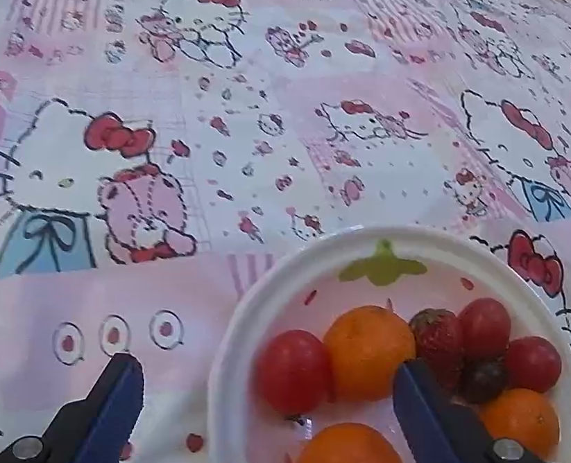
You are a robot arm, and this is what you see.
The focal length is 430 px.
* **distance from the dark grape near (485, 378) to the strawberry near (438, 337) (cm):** 4.0
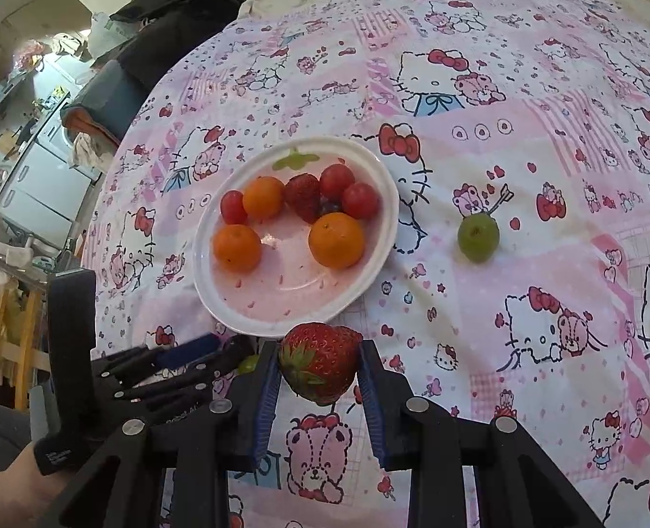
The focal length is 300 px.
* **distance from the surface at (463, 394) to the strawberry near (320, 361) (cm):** 11.4
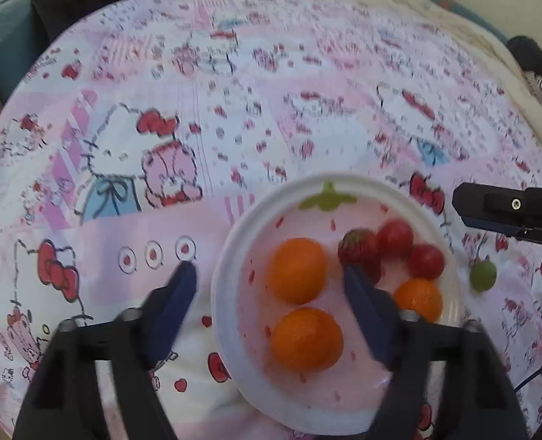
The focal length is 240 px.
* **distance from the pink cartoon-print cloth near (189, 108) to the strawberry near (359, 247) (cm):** 19.6
